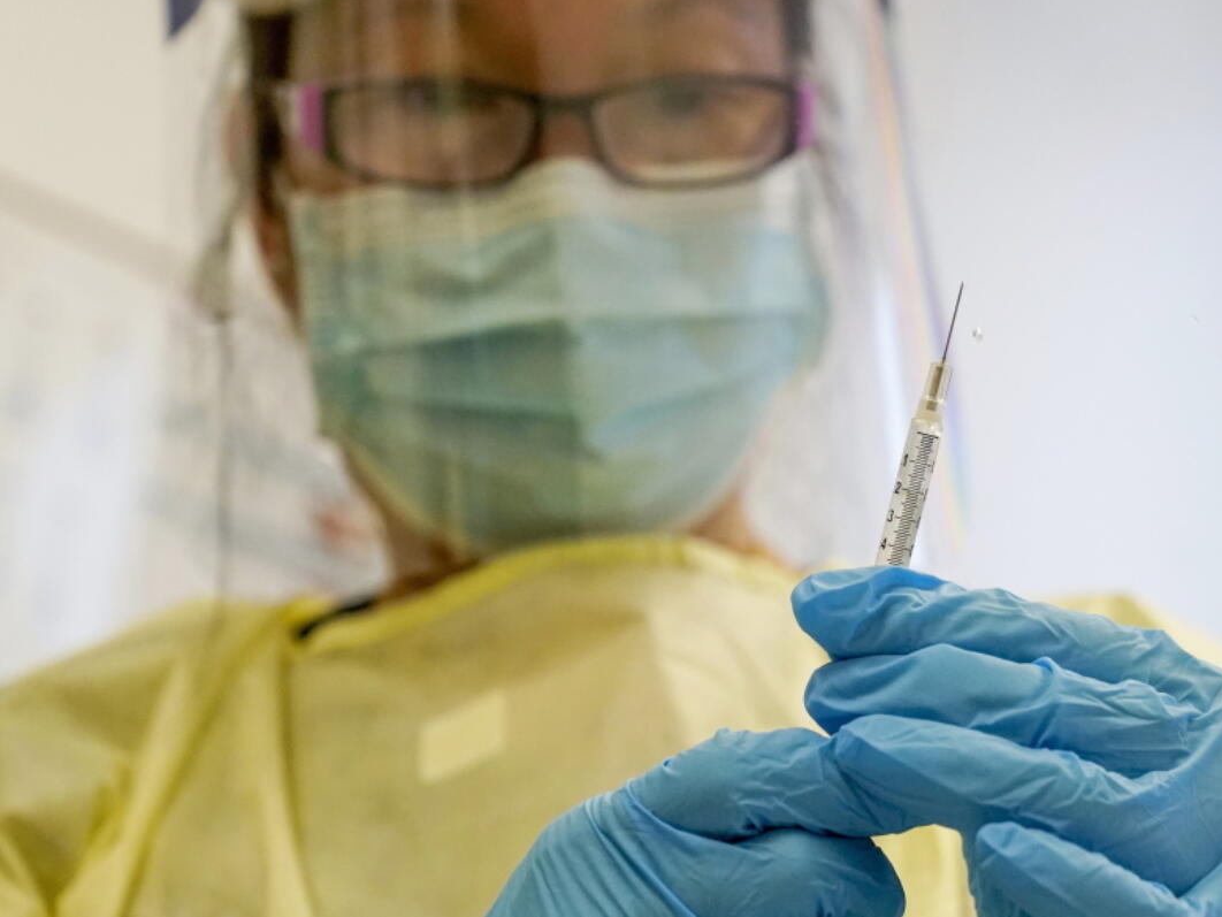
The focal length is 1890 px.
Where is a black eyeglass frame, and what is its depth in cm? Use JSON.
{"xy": [582, 107], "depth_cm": 48.5}
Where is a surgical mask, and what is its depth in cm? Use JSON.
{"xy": [554, 343], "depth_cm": 48.4}
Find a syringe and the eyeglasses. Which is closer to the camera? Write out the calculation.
Syringe: at (918, 461), depth ≈ 35.2 cm
Eyeglasses: at (517, 125), depth ≈ 48.6 cm
Depths: 35.2 < 48.6
Closer to the camera: syringe
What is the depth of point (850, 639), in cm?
34.6
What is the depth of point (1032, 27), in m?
0.530
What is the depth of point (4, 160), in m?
0.681
